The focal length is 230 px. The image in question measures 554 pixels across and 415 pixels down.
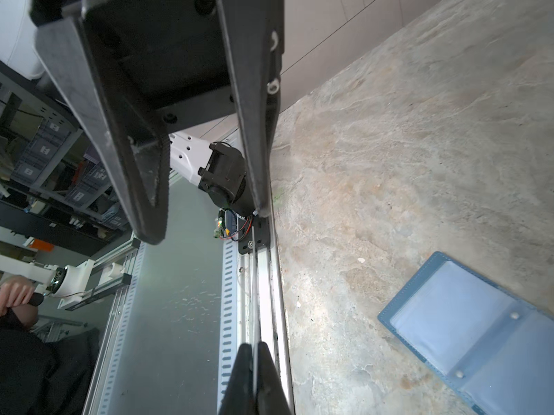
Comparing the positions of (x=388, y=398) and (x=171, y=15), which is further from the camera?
(x=388, y=398)

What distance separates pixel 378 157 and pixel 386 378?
295 millimetres

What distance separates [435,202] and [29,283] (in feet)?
3.63

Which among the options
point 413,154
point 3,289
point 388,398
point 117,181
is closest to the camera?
point 117,181

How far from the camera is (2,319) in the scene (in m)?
0.61

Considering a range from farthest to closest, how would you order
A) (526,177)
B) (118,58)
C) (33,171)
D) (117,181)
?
(33,171), (526,177), (118,58), (117,181)

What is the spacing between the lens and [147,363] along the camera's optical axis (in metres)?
0.46

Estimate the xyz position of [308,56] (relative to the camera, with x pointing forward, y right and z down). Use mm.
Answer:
(600, 68, -337)

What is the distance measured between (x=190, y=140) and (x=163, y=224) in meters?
0.31

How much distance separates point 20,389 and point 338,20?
1284 mm

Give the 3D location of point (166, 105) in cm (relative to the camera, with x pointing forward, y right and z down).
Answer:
(12.4, -6.2, -5.2)

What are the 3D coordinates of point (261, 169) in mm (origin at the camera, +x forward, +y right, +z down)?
(81, -6, -12)

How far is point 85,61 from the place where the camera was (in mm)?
73

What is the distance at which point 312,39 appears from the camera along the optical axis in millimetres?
577

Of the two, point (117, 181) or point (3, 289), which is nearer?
point (117, 181)

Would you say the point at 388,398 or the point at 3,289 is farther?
the point at 3,289

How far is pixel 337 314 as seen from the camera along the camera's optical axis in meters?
0.33

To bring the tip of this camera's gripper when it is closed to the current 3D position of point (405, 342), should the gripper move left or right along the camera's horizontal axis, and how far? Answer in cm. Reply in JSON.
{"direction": "right", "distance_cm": 15.4}

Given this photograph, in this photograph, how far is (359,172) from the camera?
414mm

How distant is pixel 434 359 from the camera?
252 millimetres

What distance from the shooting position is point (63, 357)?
69.9 centimetres

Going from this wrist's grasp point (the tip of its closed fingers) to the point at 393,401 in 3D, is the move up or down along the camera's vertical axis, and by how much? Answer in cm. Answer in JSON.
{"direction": "down", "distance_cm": 13.9}

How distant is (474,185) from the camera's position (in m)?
0.32

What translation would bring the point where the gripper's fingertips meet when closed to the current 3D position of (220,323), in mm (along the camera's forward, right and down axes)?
(319, -94, 144)

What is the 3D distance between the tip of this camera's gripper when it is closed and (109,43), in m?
0.13

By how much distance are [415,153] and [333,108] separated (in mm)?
204

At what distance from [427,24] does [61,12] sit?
59.6 centimetres
